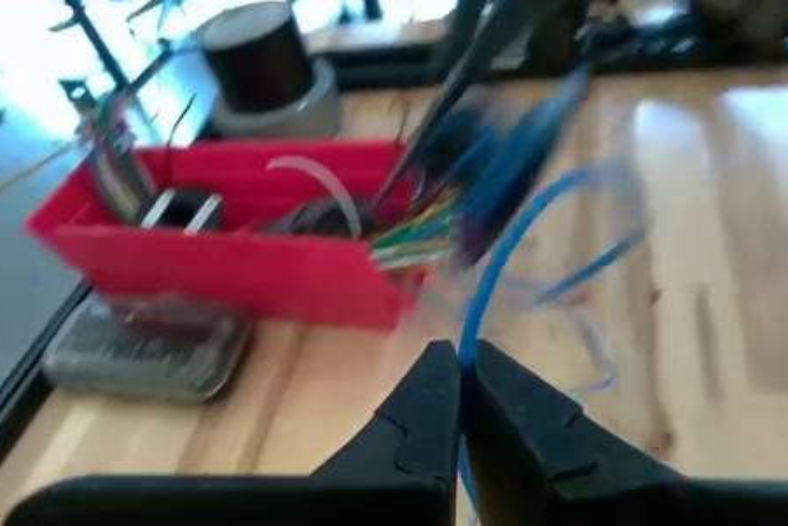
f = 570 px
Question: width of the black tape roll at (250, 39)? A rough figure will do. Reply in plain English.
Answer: The breadth of the black tape roll at (250, 39) is about 85 millimeters.

